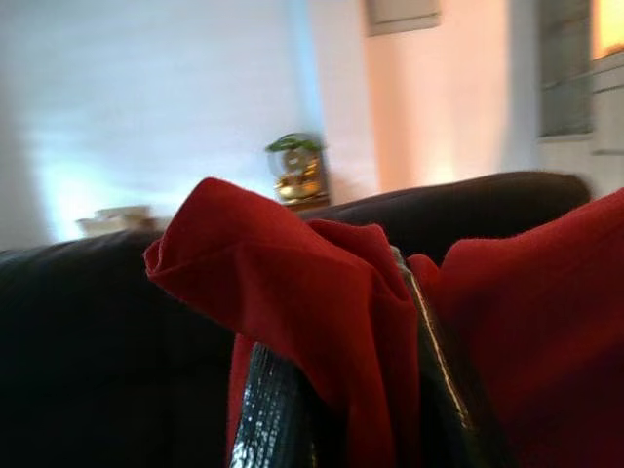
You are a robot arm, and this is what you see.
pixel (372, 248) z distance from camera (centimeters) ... 6.9
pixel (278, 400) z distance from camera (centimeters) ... 5.7
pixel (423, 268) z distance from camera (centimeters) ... 8.3
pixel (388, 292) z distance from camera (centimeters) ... 6.2
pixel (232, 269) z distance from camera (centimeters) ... 6.1
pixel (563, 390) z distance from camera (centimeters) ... 7.1
